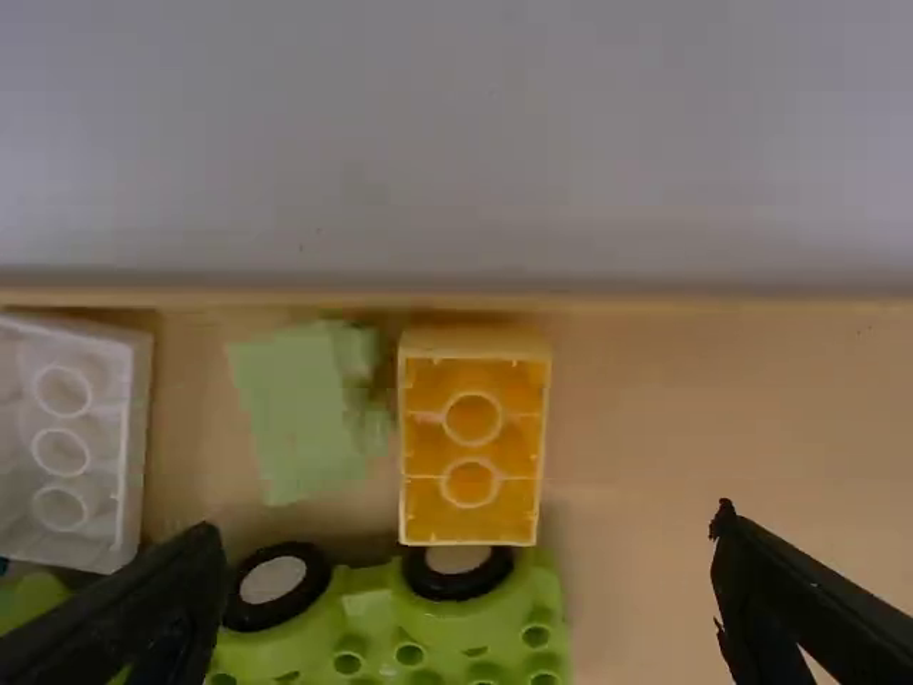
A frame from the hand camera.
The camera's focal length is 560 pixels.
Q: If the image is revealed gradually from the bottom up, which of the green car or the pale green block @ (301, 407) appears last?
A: the pale green block
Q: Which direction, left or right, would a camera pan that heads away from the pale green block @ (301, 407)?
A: right
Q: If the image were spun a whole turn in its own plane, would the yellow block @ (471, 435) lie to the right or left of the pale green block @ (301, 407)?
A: right
